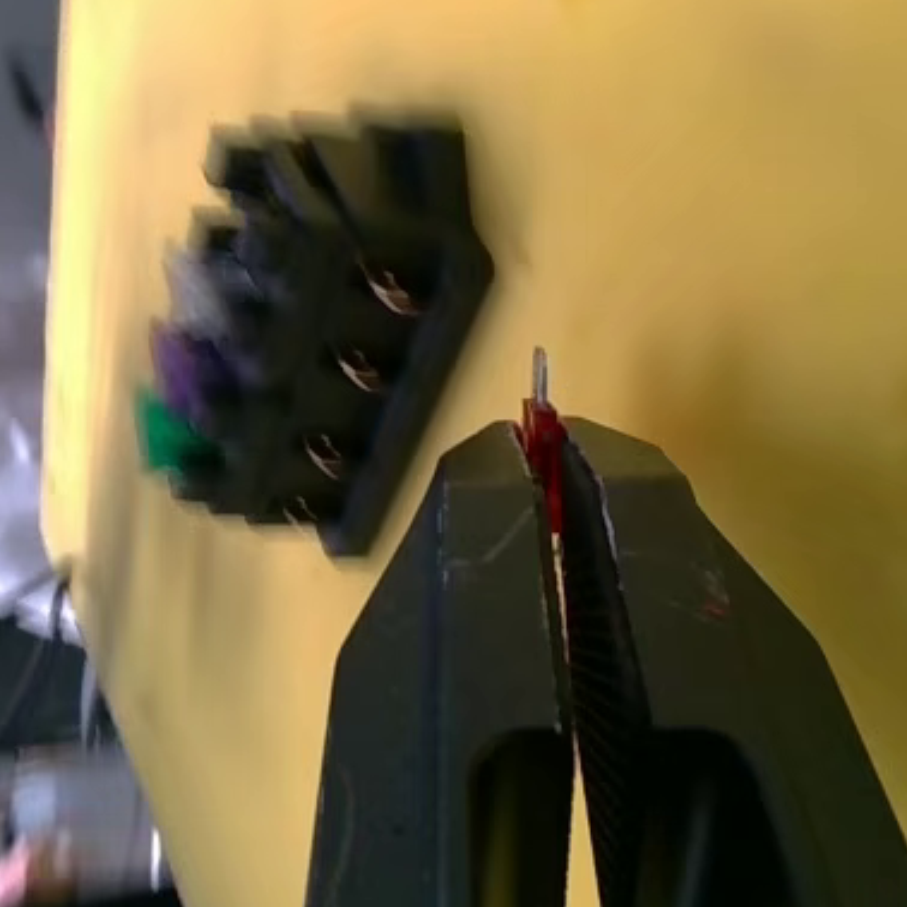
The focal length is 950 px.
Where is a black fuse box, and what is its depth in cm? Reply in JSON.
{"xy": [346, 265], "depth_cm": 15.0}
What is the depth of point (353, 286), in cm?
15.3
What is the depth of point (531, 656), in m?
0.063
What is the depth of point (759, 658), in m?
0.065
